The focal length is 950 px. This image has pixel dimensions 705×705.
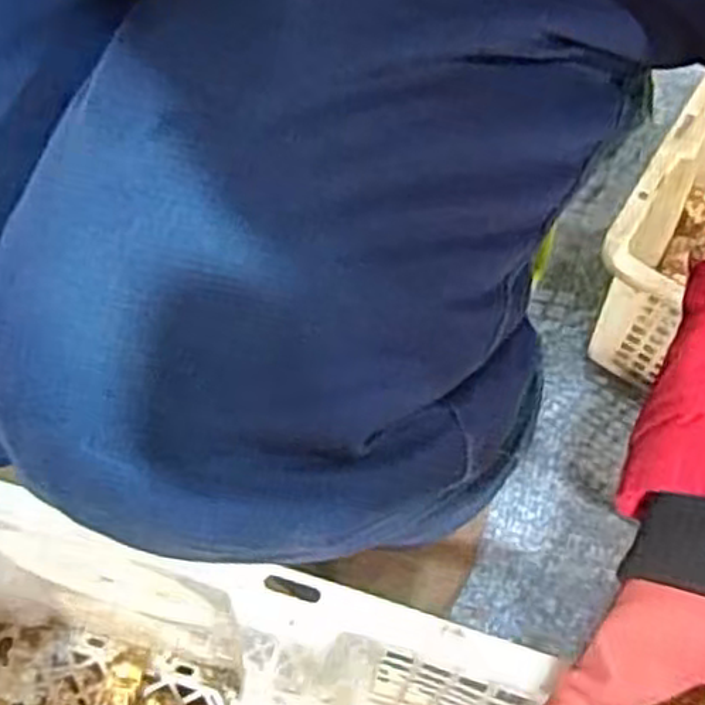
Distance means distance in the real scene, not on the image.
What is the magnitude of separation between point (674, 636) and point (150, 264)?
19.2 centimetres

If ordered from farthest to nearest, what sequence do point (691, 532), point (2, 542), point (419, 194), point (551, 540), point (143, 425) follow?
point (551, 540) > point (2, 542) > point (691, 532) > point (419, 194) > point (143, 425)

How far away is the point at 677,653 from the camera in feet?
0.936

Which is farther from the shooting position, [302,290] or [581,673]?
[581,673]

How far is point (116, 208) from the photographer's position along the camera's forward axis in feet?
0.767

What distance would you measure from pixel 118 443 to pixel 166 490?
0.66 inches

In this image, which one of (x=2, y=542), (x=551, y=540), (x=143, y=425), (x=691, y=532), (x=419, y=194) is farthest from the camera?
(x=551, y=540)

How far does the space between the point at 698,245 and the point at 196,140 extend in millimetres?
590

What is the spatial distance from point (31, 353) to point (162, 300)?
1.55 inches

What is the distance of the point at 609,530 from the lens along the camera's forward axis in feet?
2.242

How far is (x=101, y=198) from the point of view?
0.237m

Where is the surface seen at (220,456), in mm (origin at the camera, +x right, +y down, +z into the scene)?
(-32, 26, 230)

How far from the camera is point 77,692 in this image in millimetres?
465

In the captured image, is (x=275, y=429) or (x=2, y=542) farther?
(x=2, y=542)

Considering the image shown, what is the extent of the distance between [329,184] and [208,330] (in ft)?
0.150

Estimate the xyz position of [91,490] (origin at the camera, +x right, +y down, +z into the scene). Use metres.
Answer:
(-0.066, 0.035, 0.239)

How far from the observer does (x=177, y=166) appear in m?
0.234

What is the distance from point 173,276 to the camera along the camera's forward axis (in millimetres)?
225

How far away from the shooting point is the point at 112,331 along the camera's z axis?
22.4 cm

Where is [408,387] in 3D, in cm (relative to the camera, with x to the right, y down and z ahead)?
(1.5, 1.0, 25.6)

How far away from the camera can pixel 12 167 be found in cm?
29.7

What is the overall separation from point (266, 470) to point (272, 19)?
0.113 m

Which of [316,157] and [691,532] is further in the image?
[691,532]
